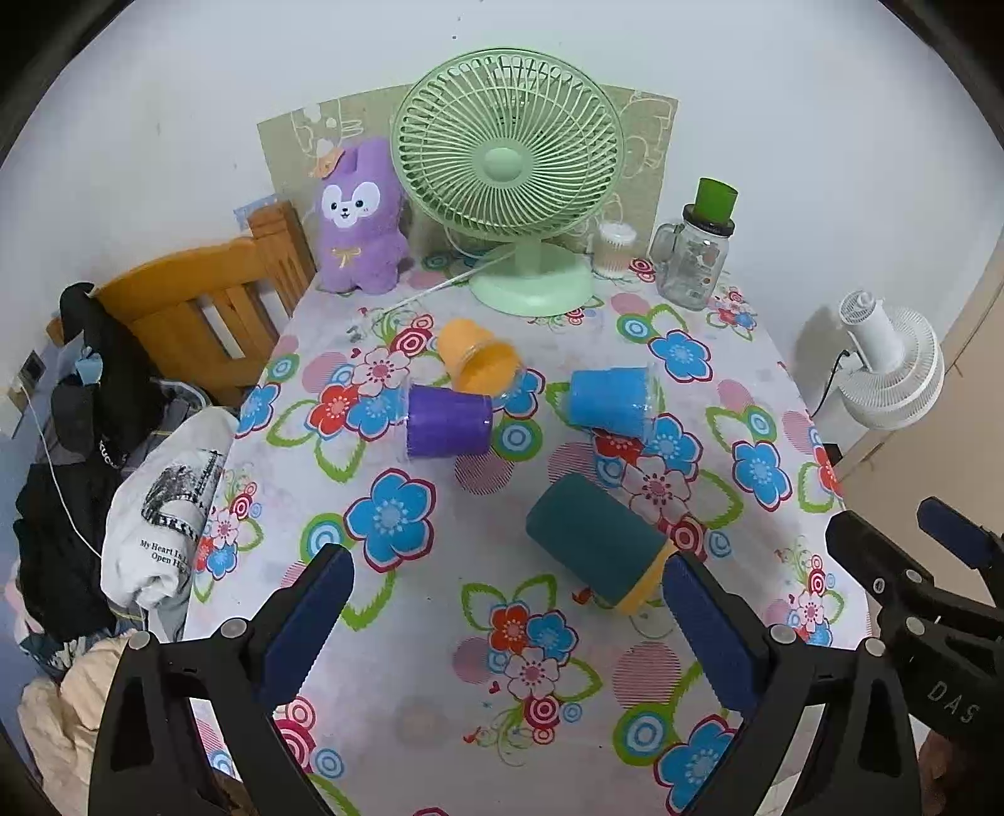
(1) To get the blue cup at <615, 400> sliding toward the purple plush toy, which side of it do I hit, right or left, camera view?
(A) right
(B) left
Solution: A
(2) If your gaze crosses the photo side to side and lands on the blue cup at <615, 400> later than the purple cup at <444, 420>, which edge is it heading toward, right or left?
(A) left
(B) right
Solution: B
